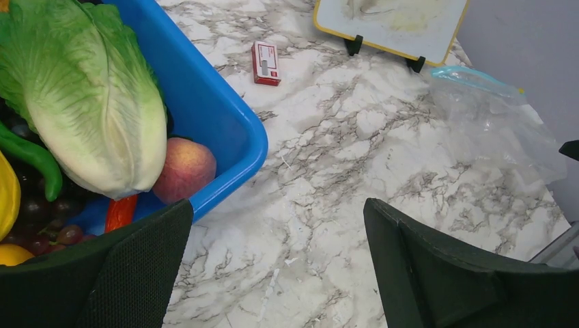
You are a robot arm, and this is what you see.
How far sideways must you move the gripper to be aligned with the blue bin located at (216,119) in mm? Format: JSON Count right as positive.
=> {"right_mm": -69}
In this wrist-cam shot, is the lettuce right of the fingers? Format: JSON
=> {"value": false}
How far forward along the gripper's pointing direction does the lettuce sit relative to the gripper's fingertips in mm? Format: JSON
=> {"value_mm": 109}
